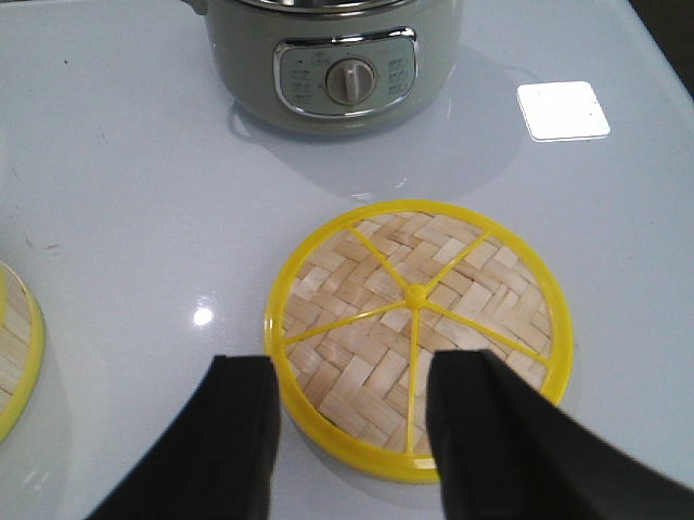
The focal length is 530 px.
the surface at (x=683, y=166) ↔ the surface at (x=422, y=360) distance:
0.330m.
the surface at (x=102, y=215) ↔ the surface at (x=397, y=477) distance:
0.338m.
the surface at (x=344, y=217) ↔ the surface at (x=369, y=105) distance:
0.102m.
distance from camera to the surface at (x=397, y=477):
0.333m.
greater camera distance (the surface at (x=543, y=492), the surface at (x=102, y=215)):
The surface at (x=102, y=215).
the surface at (x=683, y=166) distance from viewpoint:
0.494m.
farther from viewpoint the surface at (x=422, y=360) vs the surface at (x=369, y=105):
The surface at (x=369, y=105).
the surface at (x=344, y=217) camera range:
0.447m.
